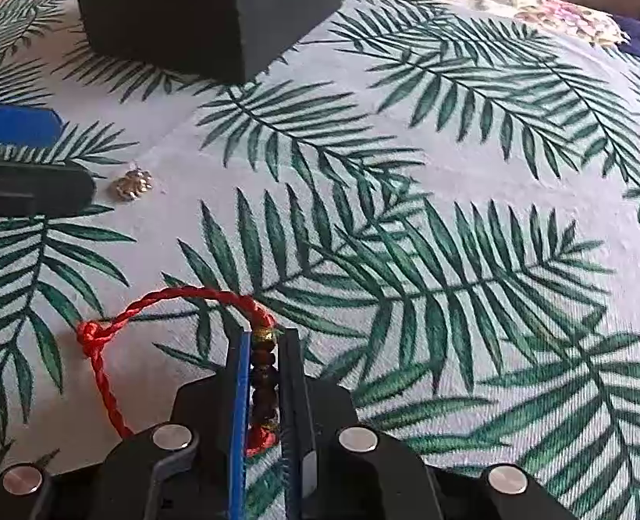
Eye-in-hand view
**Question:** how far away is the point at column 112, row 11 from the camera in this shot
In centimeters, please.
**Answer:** 23.5 cm.

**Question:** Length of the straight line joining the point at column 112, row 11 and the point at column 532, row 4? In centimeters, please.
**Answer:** roughly 124.3 cm

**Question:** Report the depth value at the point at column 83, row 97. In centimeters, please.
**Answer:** Close to 23.6 cm.

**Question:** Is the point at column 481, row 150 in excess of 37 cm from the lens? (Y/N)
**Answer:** N

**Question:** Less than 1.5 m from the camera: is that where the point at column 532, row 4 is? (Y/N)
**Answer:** Y

